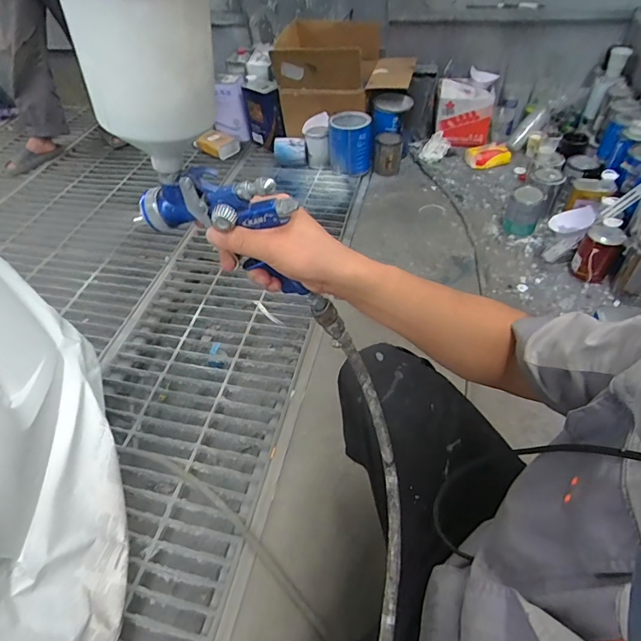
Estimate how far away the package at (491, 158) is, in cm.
172.1
